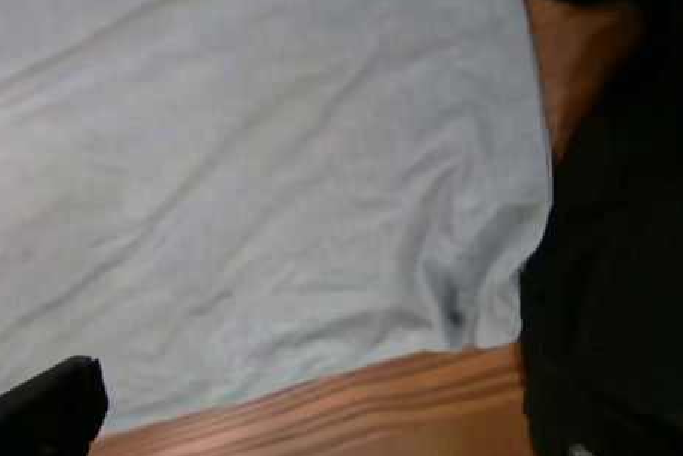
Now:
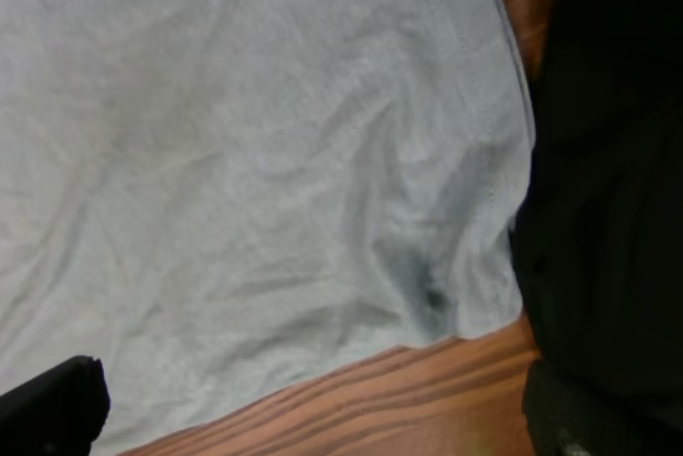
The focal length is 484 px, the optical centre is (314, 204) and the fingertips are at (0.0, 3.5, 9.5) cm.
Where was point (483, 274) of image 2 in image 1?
[499, 299]
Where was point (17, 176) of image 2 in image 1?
[147, 164]
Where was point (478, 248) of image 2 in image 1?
[499, 279]
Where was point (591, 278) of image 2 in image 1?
[574, 314]
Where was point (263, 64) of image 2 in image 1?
[373, 119]
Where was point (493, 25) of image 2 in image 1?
[536, 127]
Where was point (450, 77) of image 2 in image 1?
[501, 155]
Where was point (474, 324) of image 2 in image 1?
[487, 336]
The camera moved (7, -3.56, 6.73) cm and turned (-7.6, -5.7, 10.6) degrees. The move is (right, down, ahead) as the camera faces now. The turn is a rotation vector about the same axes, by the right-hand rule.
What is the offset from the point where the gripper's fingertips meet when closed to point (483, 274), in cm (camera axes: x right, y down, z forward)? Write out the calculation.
Same point in image 1: (499, 299)
Lens distortion: small
Corrected for the turn = (499, 299) rotated by (7.6, 5.7, -10.6) degrees = (563, 196)
Shift in x = 563 - 483 = 80 px
Pixels from centre = 563 - 314 = 249 px
Depth = (focal length * move right - pixels from centre * move ahead) / shift = (484 * 7 - 249 * 6.73) / 80 = (3388 - 1675.77) / 80 = 1712.23 / 80 = 21.4 cm
Right of the camera = (x - centre x) * depth / focal length = (483 - 314) * 21.4 / 484 = 7.5 cm
Down from the camera = (y - centre y) * depth / focal length = (274 - 204) * 21.4 / 484 = 3.1 cm
Offset = (right, down, depth) - fingertips = (7.5, 3.1, 21.4) - (0.0, 3.5, 9.5) = (7.5, -0.4, 11.9) cm
Would closing now pinch that exact spot? no
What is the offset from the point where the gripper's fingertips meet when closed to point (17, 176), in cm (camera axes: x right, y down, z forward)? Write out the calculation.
Same point in image 1: (147, 164)
Lens distortion: small
Corrected for the turn = (147, 164) rotated by (7.6, 5.7, -10.6) degrees = (187, 128)
Shift in x = 187 - 17 = 170 px
Pixels from centre = 187 - 314 = -127 px
Depth = (focal length * move right - pixels from centre * move ahead) / shift = (484 * 7 - (-127) * 6.73) / 170 = (3388 - (-854.71)) / 170 = 4242.71 / 170 = 25.0 cm
Right of the camera ≈ -15.6 cm
Down from the camera ≈ -1.5 cm
Offset = (right, down, depth) - fingertips = (-15.6, -1.5, 25.0) - (0.0, 3.5, 9.5) = (-15.6, -5.0, 15.5) cm
Would closing now pinch that exact spot? no
